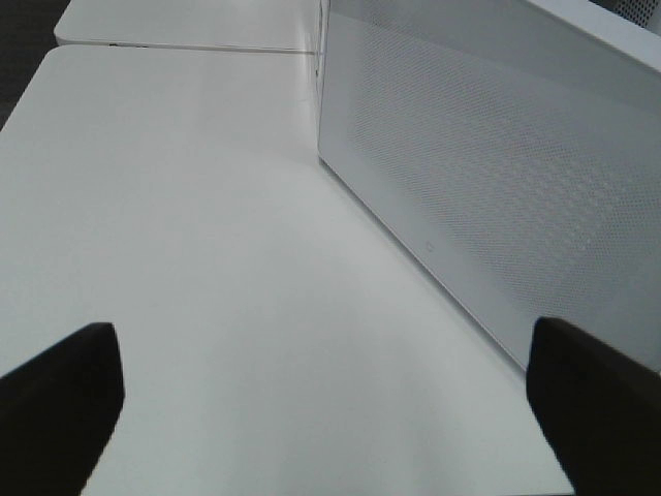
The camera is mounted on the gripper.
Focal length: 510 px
How far is the spot located at (496,197) from where the picture was taken?
Answer: 34.1 centimetres
Pixel (96,213) or pixel (543,397), farther from camera?
Answer: pixel (96,213)
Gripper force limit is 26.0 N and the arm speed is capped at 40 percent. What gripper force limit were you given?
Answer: 26.0 N
Compute the norm of the vector from the spot located at (496,197) to pixel (384,64).
Answer: 13.5 centimetres
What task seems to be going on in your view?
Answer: It isn't clear, as your gripper is open over a bare surface with nothing held.
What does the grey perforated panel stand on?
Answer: A white surface
For my depth test, please say which of pixel (20,174) and pixel (384,64) is the farther object.
Answer: pixel (20,174)
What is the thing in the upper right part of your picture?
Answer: It is a grey panel covered in tiny holes, with a smooth border.
